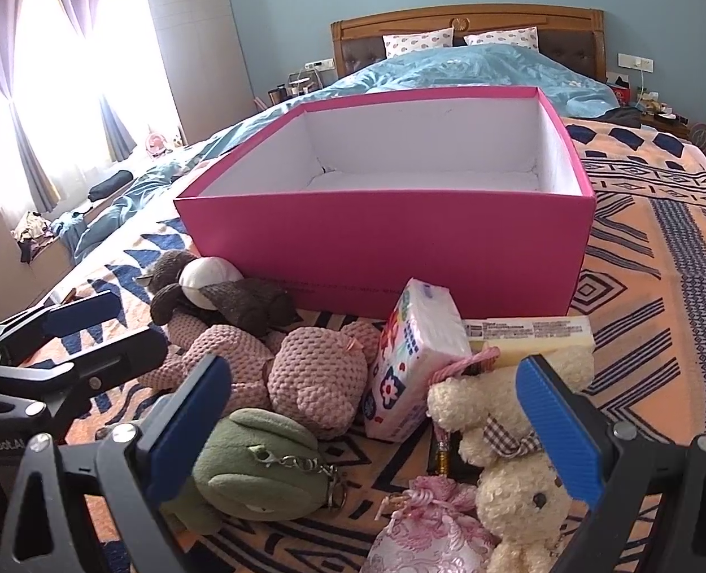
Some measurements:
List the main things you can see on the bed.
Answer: There are a box, several plush toys, a plastic-wrapped packet, a small drawstring pouch, pillows and bedding.
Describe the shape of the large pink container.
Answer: A rectangular box
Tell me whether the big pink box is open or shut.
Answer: Open at the top
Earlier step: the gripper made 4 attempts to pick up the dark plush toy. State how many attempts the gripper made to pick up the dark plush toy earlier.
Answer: The gripper made 4 attempts to pick it up.
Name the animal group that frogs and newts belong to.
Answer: Amphibians
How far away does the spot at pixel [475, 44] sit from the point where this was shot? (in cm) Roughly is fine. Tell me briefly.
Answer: Close to 147 cm.
